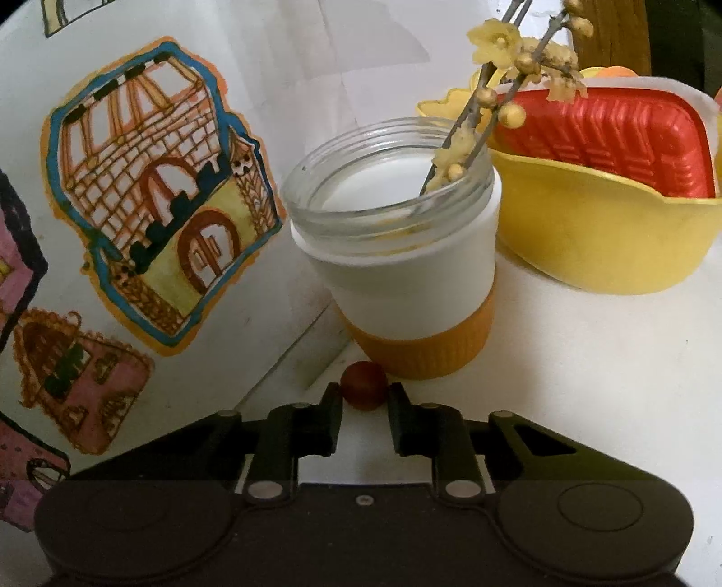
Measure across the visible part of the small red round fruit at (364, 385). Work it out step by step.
Physical size: about 2.6 cm
Endpoints: (361, 360), (368, 411)
Size in pixels = sqrt((368 - 361)^2 + (411 - 360)^2) = 51 px
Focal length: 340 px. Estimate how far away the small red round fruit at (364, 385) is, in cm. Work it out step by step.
Distance = focal length * physical size / size in pixels = 340 * 2.6 / 51 = 17.3 cm
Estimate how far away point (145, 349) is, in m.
0.106
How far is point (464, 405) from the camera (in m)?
0.158
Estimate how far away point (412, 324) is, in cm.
13.2
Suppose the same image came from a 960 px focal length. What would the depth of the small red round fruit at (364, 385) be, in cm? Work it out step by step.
Distance = focal length * physical size / size in pixels = 960 * 2.6 / 51 = 48.9 cm
